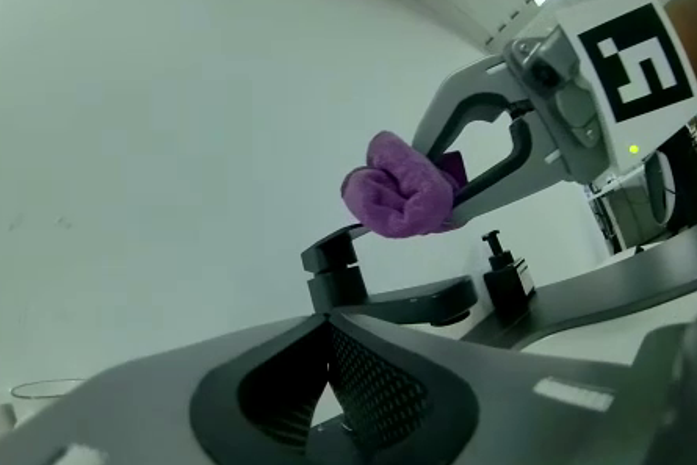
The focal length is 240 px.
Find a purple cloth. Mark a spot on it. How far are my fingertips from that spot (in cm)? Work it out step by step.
Where the fingertips would meet: at (344, 310), depth ≈ 11.0 cm
Purple cloth: at (401, 194), depth ≈ 13.2 cm
Ahead = object depth - fingertip depth = 13.2 - 11.0 = 2.2 cm
Right of the fingertips ≈ 3.4 cm
Down from the fingertips ≈ -5.8 cm
Straight-line distance = √(ahead² + right² + down²) = √(2.2² + 3.4² + (-5.8)²) = 7.1 cm
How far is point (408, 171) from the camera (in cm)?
13.2
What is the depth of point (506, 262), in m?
0.377
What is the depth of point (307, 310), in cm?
24.8
